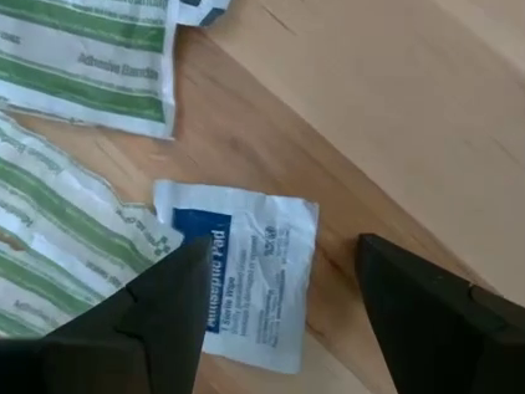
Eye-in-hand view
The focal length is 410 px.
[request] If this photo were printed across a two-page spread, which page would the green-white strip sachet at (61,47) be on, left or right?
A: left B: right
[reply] A
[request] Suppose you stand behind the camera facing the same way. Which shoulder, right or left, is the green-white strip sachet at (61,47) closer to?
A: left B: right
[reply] A
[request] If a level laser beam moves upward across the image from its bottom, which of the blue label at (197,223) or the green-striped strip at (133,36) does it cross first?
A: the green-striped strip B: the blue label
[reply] B
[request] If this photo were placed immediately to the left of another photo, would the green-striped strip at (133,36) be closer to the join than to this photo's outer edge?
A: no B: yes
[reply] A
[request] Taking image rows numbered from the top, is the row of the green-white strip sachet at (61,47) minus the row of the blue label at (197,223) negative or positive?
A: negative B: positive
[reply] A
